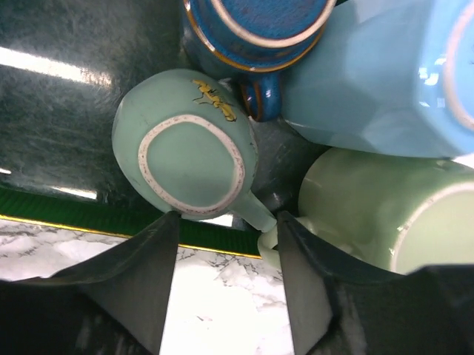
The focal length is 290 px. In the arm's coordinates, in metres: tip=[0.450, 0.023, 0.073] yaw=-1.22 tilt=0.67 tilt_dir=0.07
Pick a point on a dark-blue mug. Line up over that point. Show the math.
Dark-blue mug: at (244, 41)
Going straight down, the gripper lands at: (212, 189)
Offset right in the image ~ 0.003 m
Offset up in the image ~ 0.078 m
Image right, in the arm's axes = (cos(yaw), sin(yaw)) = (cos(-1.22), sin(-1.22)) = (0.344, -0.939)
Image up, in the arm's axes = (-sin(yaw), cos(yaw)) = (0.939, 0.344)
Move = offset right * image right + offset up * image up = 0.003 * (0.344, -0.939) + 0.078 * (0.939, 0.344) = (0.074, 0.024) m
Target = tip + move = (0.450, 0.023) + (0.074, 0.024) = (0.524, 0.047) m
Distance to move = sqrt(0.074**2 + 0.024**2) = 0.078 m
Lined up to begin with (within 0.02 m)? 0.078 >= 0.02, so no
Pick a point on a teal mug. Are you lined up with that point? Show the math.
Teal mug: at (183, 140)
Going straight down, the gripper lands at: (212, 189)
Offset right in the image ~ -0.020 m
Offset up in the image ~ 0.040 m
Image right, in the arm's axes = (cos(yaw), sin(yaw)) = (cos(-1.22), sin(-1.22)) = (0.344, -0.939)
Image up, in the arm's axes = (-sin(yaw), cos(yaw)) = (0.939, 0.344)
Move = offset right * image right + offset up * image up = -0.020 * (0.344, -0.939) + 0.040 * (0.939, 0.344) = (0.031, 0.033) m
Target = tip + move = (0.450, 0.023) + (0.031, 0.033) = (0.481, 0.056) m
Distance to move = sqrt(0.031**2 + 0.033**2) = 0.045 m
Lined up (within 0.02 m)? 0.045 >= 0.02, so no
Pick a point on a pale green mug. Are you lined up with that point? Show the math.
Pale green mug: at (397, 212)
Going straight down, the gripper lands at: (212, 189)
Offset right in the image ~ 0.077 m
Offset up in the image ~ 0.006 m, after correcting for the viewing angle (in raw pixels, the point is below the landing spot)
Image right, in the arm's axes = (cos(yaw), sin(yaw)) = (cos(-1.22), sin(-1.22)) = (0.344, -0.939)
Image up, in the arm's axes = (-sin(yaw), cos(yaw)) = (0.939, 0.344)
Move = offset right * image right + offset up * image up = 0.077 * (0.344, -0.939) + 0.006 * (0.939, 0.344) = (0.032, -0.070) m
Target = tip + move = (0.450, 0.023) + (0.032, -0.070) = (0.482, -0.047) m
Distance to move = sqrt(0.032**2 + (-0.070)**2) = 0.077 m
Lined up (within 0.02 m)? 0.077 >= 0.02, so no
